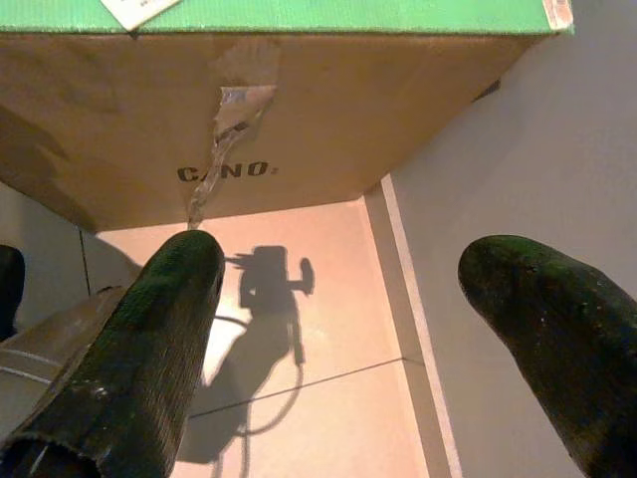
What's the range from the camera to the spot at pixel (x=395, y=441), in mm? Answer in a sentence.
The distance from the camera to the spot at pixel (x=395, y=441) is 704mm.
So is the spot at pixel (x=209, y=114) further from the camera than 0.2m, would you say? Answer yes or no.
Yes.
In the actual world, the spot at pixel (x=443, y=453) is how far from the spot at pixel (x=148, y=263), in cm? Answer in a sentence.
Taking depth into account, the spot at pixel (x=443, y=453) and the spot at pixel (x=148, y=263) are 69cm apart.
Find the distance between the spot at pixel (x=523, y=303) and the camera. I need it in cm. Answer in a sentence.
The camera sees the spot at pixel (x=523, y=303) at a depth of 8cm.
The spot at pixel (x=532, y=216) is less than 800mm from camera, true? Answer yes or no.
Yes.
